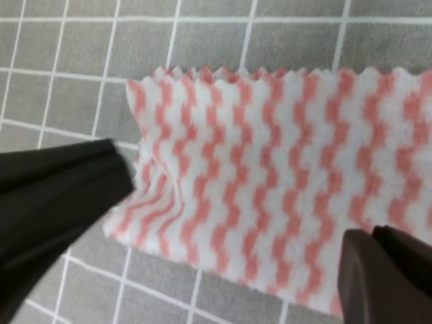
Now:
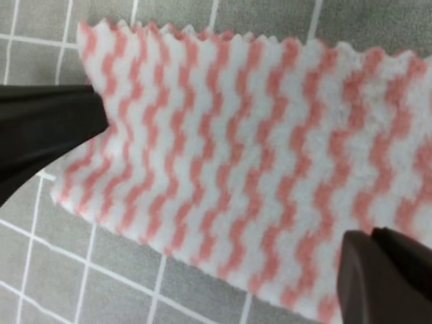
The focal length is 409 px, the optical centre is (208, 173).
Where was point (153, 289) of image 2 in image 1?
[189, 303]
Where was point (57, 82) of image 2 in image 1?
[98, 112]
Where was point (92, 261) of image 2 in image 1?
[127, 278]
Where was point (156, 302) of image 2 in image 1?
[192, 315]
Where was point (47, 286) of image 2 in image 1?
[82, 305]
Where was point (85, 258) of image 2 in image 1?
[121, 275]
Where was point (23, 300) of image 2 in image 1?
[57, 321]
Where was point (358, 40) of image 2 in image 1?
[378, 66]
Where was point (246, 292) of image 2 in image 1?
[281, 301]
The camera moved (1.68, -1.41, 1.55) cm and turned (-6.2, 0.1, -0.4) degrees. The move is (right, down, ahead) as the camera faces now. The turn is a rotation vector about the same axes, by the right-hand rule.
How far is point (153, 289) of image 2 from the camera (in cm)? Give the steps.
Match in image 1: (189, 303)
Lens distortion: small
With the camera's turn undone = (189, 303) rotated by (6.2, -0.1, 0.4) degrees = (188, 256)
Parallax in x = 188 − 153 = 35 px
Pixels from centre = 188 − 208 = -20 px
Depth = (focal length × move right − pixels from centre × move ahead) ÷ parallax = (409 × 1.68 − (-20) × 1.55) ÷ 35 = (687.12 − (-31)) ÷ 35 = 718.12 ÷ 35 = 20.5 cm
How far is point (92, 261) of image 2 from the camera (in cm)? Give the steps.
Match in image 1: (127, 278)
Lens distortion: small
With the camera's turn undone = (127, 278) rotated by (6.2, -0.1, 0.4) degrees = (127, 231)
Parallax in x = 127 − 92 = 35 px
Pixels from centre = 127 − 208 = -81 px
Depth = (focal length × move right − pixels from centre × move ahead) ÷ parallax = (409 × 1.68 − (-81) × 1.55) ÷ 35 = (687.12 − (-125.55)) ÷ 35 = 812.67 ÷ 35 = 23.2 cm
